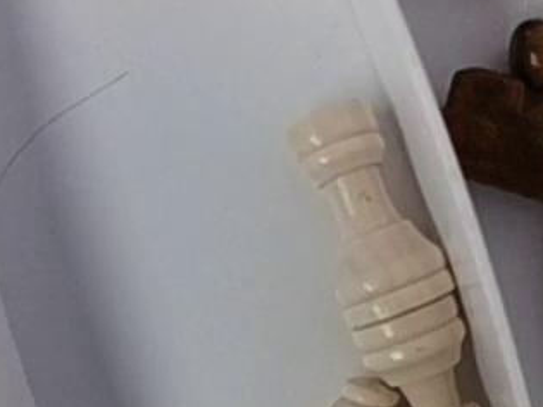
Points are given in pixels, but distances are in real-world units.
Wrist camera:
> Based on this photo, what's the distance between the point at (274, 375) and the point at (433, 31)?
roughly 6.2 centimeters
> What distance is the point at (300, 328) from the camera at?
roughly 9.2 centimeters
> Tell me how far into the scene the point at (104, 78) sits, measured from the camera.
roughly 10.0 centimeters
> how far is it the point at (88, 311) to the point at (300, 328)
roughly 3.7 centimeters
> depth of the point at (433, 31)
roughly 9.1 centimeters
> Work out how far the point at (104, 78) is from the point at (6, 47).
roughly 2.4 centimeters
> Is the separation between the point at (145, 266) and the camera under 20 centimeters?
yep
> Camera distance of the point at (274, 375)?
roughly 9.2 centimeters
